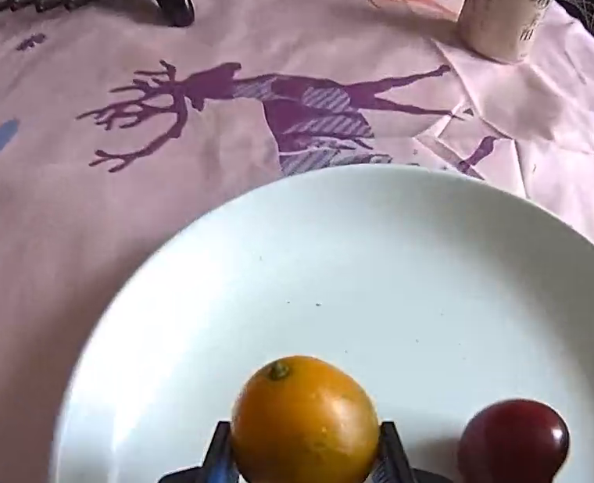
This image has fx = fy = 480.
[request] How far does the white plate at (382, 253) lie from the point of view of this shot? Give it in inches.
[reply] 8.0 in, roughly.
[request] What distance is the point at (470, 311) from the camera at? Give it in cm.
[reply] About 19.6 cm.
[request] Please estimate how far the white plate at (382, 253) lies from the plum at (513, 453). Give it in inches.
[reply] 4.0 in or so.
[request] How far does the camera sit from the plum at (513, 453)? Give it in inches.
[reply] 5.1 in.
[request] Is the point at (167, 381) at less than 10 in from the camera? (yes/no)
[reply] yes
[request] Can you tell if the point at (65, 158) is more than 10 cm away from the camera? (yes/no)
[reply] yes
